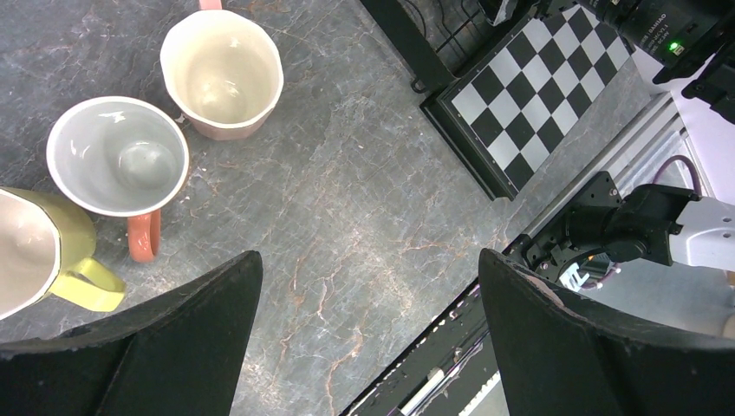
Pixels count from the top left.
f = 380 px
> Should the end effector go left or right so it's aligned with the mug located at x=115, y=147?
Left.
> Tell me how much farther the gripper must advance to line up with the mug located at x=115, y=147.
16.2 cm.
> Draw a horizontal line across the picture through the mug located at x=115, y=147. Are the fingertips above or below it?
Below.
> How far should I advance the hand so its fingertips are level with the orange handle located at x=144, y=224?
8.7 cm.
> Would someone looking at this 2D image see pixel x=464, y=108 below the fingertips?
No.
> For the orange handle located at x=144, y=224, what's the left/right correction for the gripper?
Left: 16.7 cm.
